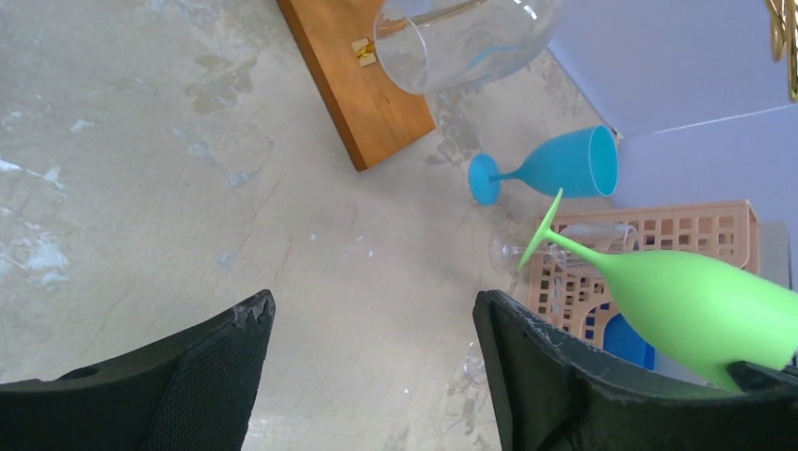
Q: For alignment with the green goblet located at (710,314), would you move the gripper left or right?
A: right
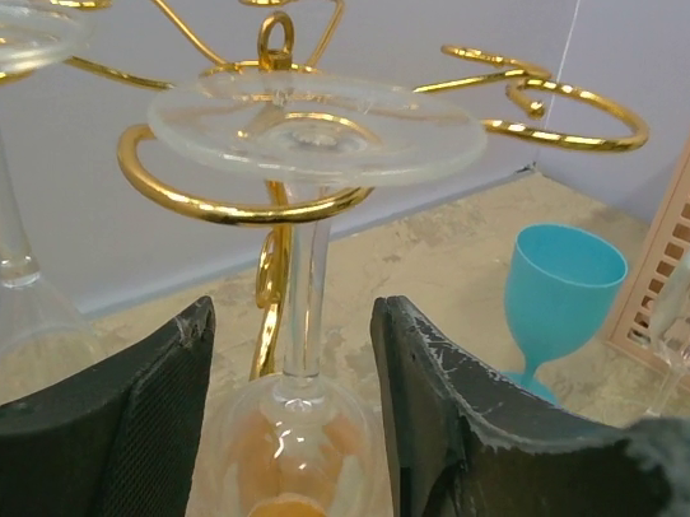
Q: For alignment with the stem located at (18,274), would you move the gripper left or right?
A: left
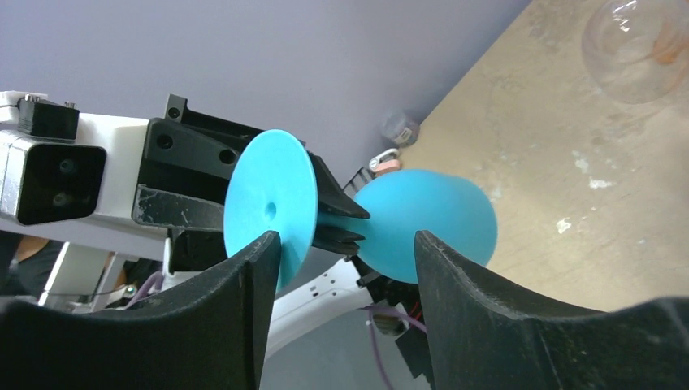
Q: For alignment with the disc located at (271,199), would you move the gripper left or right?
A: left
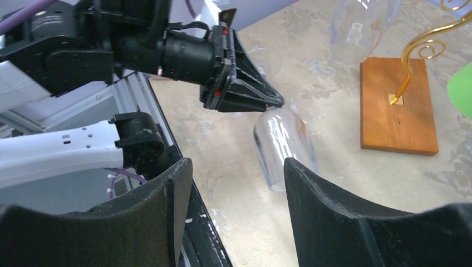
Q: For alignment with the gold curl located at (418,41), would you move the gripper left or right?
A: right
